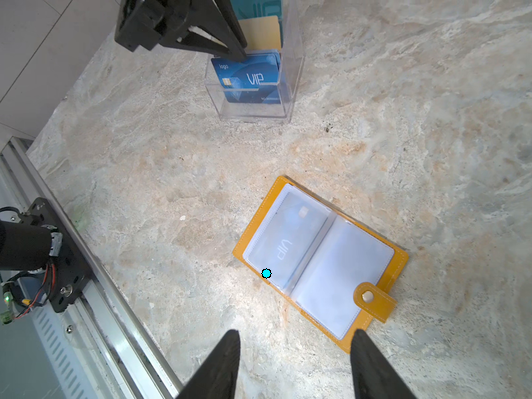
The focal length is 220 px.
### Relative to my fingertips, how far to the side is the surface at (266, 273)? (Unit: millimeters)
24 mm left

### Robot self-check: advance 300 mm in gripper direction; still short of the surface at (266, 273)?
No

